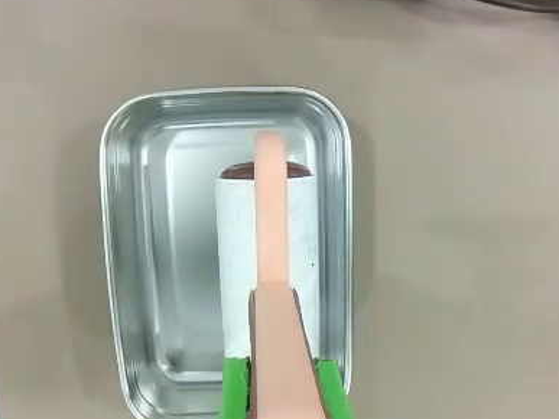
Operator: Give me the depth of the pan at (140, 272).
Robot: 12.1 in
Operator: Check whether the distance from the camera to the surface at (520, 226) is below 6 in.
Robot: No
Operator: Given the surface at (119, 36) and the surface at (221, 194), return the one farther from the camera.
Robot: The surface at (119, 36)
Operator: Has the surface at (507, 354) got more than 29 in of space between it and the camera?
Robot: No
Operator: How far is the surface at (272, 302) from me, looking through this camera?
Robot: 6.4 in
Operator: How far away from the viewer does the surface at (421, 33) sit?
Robot: 12.5 in
Operator: For this image, determine the depth of the surface at (169, 286).
Robot: 12.6 in
